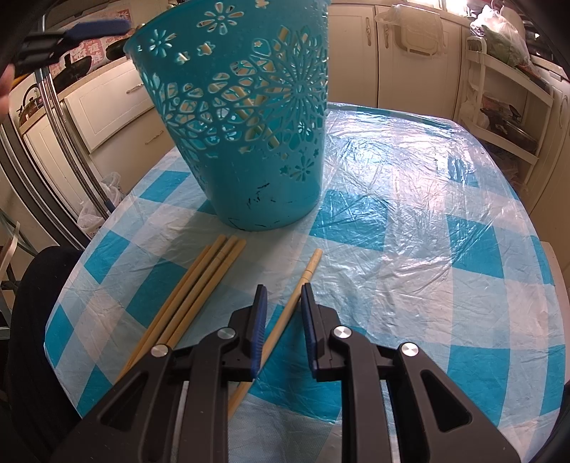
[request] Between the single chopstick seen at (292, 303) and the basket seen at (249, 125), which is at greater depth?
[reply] single chopstick
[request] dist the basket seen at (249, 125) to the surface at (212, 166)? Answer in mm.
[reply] 36
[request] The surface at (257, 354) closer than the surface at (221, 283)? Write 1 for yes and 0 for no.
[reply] 1
